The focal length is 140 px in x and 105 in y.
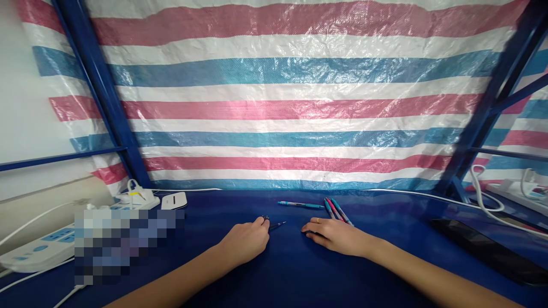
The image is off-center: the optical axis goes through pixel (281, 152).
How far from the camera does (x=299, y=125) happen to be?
0.465 meters

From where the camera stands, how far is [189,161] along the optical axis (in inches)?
22.01

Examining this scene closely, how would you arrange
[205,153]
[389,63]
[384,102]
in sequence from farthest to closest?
[205,153]
[384,102]
[389,63]

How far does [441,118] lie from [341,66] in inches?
16.55

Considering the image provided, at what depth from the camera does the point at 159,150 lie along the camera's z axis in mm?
541

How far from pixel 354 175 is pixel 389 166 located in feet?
0.426

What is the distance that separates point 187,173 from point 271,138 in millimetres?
408

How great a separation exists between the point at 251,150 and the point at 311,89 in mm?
341

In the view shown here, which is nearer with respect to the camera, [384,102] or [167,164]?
[384,102]

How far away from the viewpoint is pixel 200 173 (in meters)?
0.572

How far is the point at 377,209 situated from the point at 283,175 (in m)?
0.439

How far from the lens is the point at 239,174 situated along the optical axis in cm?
57.2

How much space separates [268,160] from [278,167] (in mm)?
57

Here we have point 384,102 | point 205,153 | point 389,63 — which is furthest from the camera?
point 205,153

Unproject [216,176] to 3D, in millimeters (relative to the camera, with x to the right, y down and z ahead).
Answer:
(-274, 131, 575)

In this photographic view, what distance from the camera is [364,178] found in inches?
21.04

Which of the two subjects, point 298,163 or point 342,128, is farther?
point 298,163

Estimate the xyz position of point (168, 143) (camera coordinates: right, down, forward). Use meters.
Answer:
(-0.429, -0.045, 0.520)

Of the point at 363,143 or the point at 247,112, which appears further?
the point at 363,143

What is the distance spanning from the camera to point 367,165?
0.506 meters

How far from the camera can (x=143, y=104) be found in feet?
1.531

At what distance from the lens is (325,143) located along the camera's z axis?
0.513m

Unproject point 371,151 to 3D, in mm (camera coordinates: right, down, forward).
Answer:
(319, -5, 489)
